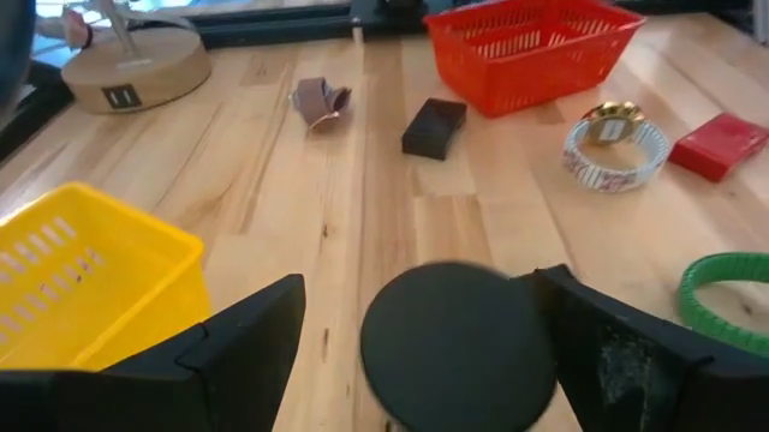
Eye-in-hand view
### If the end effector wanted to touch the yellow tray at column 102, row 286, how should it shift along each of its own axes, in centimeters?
left by 18.0 cm; down by 6.0 cm; forward by 10.5 cm

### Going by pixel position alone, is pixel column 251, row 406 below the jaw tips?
yes

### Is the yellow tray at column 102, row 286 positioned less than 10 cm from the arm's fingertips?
no

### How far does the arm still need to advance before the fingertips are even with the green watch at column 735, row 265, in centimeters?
8.2 cm

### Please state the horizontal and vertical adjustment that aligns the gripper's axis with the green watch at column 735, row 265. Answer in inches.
right by 6.7 in; down by 1.4 in

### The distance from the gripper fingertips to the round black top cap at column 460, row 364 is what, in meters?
0.028 m

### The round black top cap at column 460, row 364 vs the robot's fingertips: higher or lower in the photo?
lower

